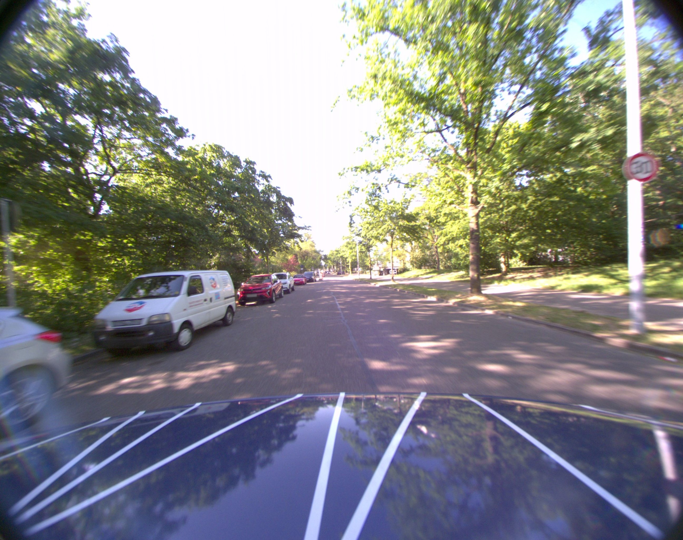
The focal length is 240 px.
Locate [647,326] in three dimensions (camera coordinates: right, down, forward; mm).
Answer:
(7458, 1303, 5868)

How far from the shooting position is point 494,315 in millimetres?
7785

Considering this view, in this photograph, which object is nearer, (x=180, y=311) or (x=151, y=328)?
(x=151, y=328)

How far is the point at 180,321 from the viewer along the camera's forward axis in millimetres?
5171

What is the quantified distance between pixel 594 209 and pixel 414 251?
22.8m

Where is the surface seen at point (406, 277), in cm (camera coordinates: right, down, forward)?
(882, 69, 3326)

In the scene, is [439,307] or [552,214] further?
[552,214]

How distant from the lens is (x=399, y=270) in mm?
45145

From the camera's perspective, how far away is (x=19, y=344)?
9.08 feet

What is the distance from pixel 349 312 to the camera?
9597 mm

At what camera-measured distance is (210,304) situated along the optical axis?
649 centimetres

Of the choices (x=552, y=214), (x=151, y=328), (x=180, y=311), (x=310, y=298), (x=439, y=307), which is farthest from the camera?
(x=552, y=214)

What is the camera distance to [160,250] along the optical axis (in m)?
9.43

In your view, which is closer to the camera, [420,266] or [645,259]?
[645,259]

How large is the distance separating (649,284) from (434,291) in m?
8.63

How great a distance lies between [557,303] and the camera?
9.27 metres

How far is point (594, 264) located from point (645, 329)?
14267mm

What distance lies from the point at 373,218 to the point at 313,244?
42.8 meters

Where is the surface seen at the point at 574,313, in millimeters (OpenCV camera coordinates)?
(7244, 1290, 7500)

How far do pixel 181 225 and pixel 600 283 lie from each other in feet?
60.5

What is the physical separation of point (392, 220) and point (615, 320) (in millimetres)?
15625

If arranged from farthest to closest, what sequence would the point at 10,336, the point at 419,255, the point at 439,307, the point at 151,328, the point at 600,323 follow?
the point at 419,255
the point at 439,307
the point at 600,323
the point at 151,328
the point at 10,336

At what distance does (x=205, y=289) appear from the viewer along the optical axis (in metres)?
6.41
